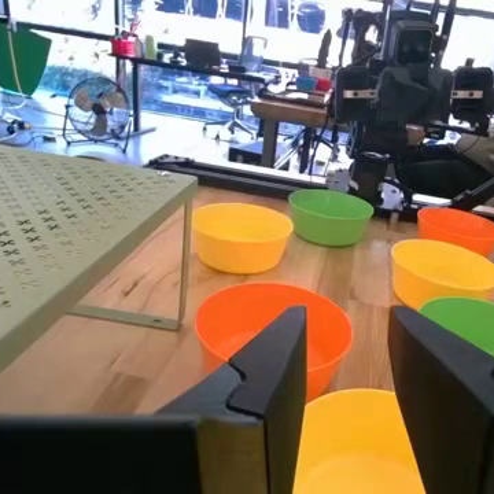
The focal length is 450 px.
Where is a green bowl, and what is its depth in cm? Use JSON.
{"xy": [321, 220], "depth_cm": 58.0}
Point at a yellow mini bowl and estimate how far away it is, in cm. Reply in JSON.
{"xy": [459, 265], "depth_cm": 53.0}
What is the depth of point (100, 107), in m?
4.447
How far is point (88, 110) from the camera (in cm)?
442.6
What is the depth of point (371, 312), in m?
0.462
